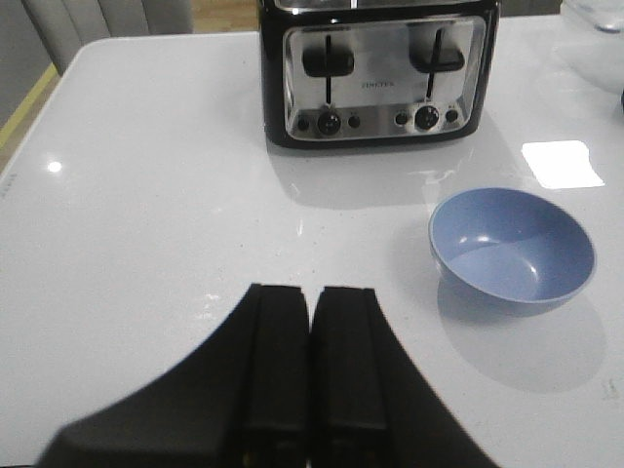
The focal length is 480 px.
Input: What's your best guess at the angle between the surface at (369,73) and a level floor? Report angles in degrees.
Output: 90
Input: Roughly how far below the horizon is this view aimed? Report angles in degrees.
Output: 47
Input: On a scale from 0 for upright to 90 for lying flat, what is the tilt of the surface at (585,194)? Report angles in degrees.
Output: 90
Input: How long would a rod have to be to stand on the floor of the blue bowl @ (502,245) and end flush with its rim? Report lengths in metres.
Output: 0.053
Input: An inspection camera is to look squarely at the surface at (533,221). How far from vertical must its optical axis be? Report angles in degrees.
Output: 66
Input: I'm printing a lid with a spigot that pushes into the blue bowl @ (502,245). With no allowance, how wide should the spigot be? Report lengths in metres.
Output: 0.128
